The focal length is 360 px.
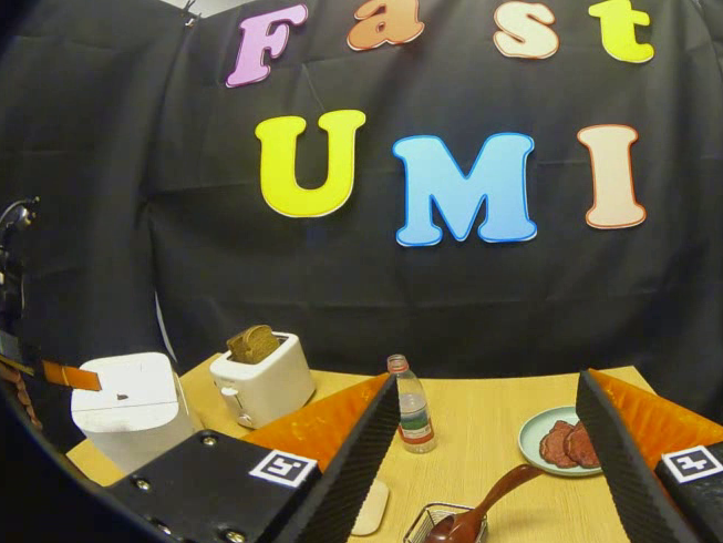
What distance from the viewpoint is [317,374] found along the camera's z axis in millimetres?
877

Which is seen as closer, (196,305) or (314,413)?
(314,413)

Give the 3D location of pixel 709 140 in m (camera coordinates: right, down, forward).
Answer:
(0.843, -0.365, 0.511)

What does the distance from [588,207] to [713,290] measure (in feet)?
1.410

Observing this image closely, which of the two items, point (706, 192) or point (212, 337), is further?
point (212, 337)

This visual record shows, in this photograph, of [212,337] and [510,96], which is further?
[212,337]

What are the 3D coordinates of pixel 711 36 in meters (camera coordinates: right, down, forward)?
(0.940, -0.785, 0.417)

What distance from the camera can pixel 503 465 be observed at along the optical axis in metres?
0.453

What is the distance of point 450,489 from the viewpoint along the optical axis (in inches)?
17.06

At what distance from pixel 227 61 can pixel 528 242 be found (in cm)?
112.6

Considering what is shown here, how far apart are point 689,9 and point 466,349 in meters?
1.370

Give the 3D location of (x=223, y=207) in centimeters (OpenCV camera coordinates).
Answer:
(-42.9, -19.2, 100.5)

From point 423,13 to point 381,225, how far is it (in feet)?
2.301

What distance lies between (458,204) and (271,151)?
54.1 centimetres

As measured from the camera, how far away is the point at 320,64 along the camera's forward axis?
2.855 ft

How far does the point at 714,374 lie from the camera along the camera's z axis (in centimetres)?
55.6

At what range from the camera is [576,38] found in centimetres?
62.2

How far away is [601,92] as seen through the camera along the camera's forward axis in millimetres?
627

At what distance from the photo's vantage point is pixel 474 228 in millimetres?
800

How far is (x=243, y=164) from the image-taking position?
3.161 feet

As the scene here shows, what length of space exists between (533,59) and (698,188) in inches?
23.01
